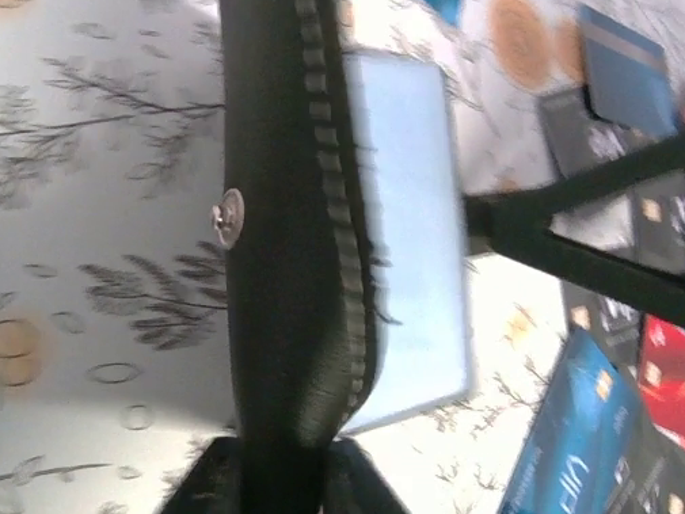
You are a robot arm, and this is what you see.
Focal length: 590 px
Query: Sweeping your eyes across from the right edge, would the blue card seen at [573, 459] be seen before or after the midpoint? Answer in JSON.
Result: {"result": "before"}
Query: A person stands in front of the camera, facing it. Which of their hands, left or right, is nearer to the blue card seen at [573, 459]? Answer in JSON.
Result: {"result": "left"}
